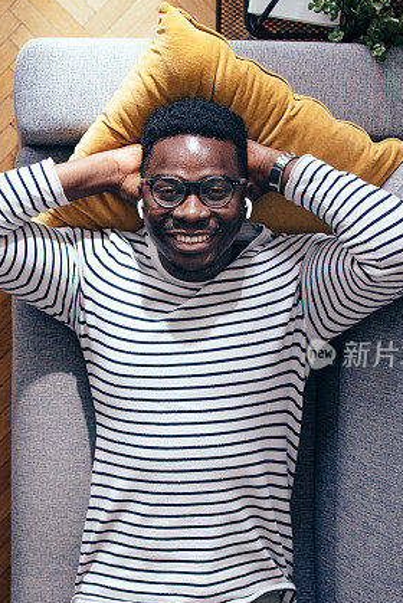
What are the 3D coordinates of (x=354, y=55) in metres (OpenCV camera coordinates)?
(0.31, -0.50, 1.59)

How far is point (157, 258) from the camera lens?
4.60 ft

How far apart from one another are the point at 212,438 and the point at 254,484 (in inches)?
4.7

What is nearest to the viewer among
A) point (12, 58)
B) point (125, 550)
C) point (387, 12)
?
point (125, 550)

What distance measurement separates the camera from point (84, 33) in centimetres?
192

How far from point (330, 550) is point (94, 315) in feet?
2.14

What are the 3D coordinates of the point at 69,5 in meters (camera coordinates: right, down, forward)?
(-0.34, -0.75, 1.92)

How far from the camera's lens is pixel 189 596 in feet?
4.35

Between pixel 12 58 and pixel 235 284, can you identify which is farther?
pixel 12 58

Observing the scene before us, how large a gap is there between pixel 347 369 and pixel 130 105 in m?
0.65

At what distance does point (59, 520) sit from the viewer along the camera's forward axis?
142cm

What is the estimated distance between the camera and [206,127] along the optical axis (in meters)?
1.32

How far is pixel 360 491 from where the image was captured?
1.38 m

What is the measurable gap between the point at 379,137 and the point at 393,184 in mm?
175

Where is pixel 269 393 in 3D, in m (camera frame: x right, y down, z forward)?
(0.13, 0.17, 1.38)

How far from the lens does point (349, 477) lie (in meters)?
1.41

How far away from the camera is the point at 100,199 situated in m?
1.44

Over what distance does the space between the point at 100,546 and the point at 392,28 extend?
1.19 metres

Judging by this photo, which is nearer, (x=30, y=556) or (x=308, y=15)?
(x=30, y=556)

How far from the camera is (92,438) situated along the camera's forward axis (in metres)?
1.46

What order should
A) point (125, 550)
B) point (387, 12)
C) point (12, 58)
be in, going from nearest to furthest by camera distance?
point (125, 550) < point (387, 12) < point (12, 58)

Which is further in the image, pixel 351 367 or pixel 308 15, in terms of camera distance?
pixel 308 15

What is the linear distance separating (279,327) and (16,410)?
1.84 ft
